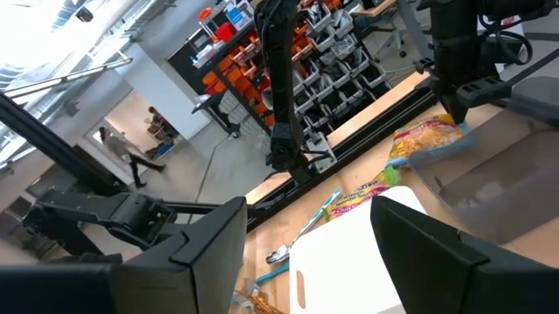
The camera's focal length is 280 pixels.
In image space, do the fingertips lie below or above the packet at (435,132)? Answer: below
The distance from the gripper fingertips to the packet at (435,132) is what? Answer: 43.4 cm
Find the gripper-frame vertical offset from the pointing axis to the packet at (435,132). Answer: down by 6.5 cm
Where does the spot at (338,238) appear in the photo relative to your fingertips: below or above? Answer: below
